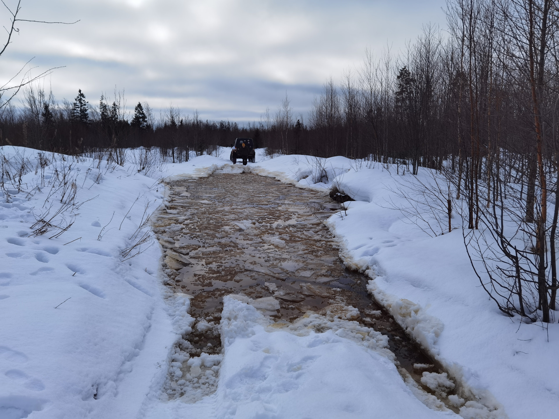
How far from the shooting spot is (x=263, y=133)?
53.9 m

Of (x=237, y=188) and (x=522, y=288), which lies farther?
(x=237, y=188)

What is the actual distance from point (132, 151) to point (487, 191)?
1041 inches

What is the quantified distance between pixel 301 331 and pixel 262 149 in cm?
4587

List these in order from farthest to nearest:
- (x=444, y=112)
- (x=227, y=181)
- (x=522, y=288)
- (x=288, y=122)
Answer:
(x=288, y=122)
(x=227, y=181)
(x=444, y=112)
(x=522, y=288)

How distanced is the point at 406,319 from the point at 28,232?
478 cm

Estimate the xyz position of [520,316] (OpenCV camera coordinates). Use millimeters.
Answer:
(2235, 992, 2898)

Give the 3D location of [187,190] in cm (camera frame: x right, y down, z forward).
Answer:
(-380, -80, 1291)

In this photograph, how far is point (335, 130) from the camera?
21.7 metres

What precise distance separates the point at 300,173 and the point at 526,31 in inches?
519

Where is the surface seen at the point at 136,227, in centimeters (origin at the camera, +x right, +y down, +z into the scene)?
(-286, 36, 627)

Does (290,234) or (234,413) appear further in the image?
(290,234)

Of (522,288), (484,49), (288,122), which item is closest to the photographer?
(522,288)

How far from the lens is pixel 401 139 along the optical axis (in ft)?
40.3

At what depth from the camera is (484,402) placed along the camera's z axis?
239 cm

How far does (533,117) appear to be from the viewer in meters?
2.88

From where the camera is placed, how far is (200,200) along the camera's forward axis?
10852mm

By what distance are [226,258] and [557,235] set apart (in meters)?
4.52

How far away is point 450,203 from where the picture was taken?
5.12 metres

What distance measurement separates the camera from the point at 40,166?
8.15 m

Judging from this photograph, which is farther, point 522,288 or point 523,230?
point 522,288

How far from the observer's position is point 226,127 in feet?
223

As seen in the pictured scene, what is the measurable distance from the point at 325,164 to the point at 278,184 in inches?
102
